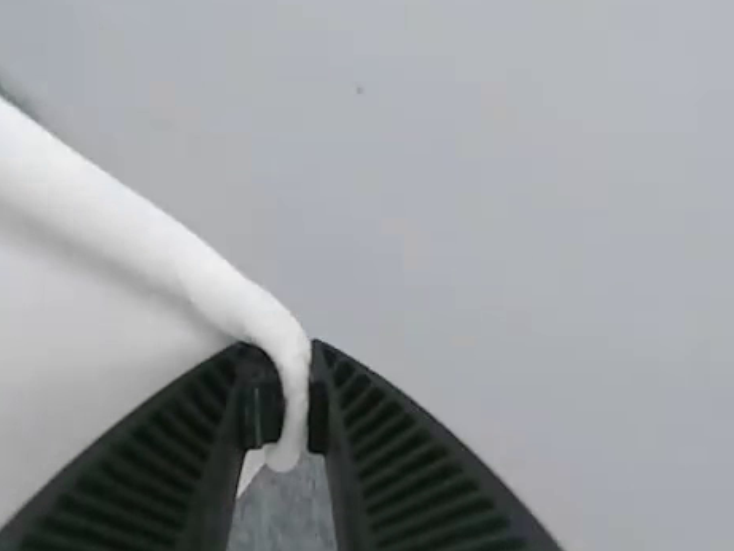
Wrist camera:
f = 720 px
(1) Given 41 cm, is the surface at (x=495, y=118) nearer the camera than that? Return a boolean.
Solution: True
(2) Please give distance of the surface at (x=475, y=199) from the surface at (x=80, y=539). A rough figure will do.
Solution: 28 cm.
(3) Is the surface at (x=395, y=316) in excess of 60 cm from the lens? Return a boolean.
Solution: False
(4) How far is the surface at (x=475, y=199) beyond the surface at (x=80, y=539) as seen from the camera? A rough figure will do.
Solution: 26 cm.
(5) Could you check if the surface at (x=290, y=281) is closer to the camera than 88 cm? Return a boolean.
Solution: True
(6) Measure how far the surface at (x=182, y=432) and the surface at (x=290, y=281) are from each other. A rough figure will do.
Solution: 28 cm.
